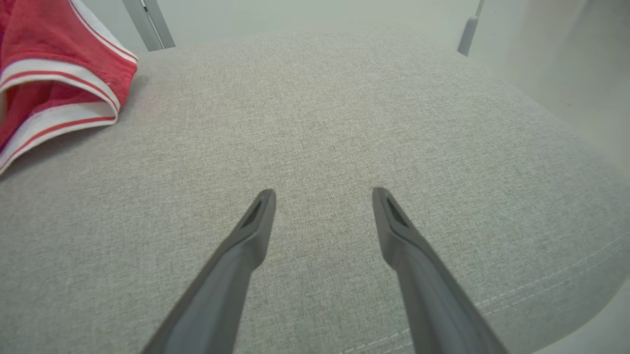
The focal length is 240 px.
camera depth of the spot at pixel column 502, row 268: 146 millimeters
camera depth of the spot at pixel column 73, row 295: 137 millimeters
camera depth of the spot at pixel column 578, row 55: 1144 millimeters
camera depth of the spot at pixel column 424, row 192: 173 millimeters
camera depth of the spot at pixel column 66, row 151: 205 millimeters
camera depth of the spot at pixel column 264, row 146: 201 millimeters
